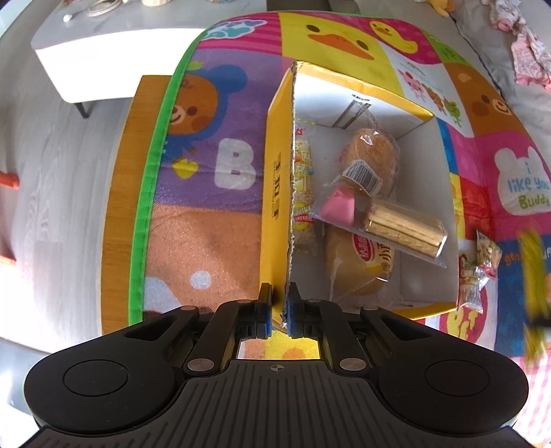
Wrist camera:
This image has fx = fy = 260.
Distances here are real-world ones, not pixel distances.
If I drew a straight line from the spot at pixel (442, 303) to the spot at pixel (261, 243), how long would it be? 15.8 centimeters.
need distance the spot at pixel (322, 249) to the spot at pixel (106, 87) 66.3 centimeters.
What's nearer the camera in this picture, the spot at pixel (322, 249) or the spot at pixel (285, 239)? The spot at pixel (285, 239).
Which of the spot at pixel (122, 237) and the spot at pixel (106, 87) is at the front, depth-wise? The spot at pixel (122, 237).
Tell me the distance from the camera to the spot at pixel (353, 294). 17.8 centimeters.
How far is the spot at pixel (261, 243) from me, looking through this camera? 18.3 centimeters.
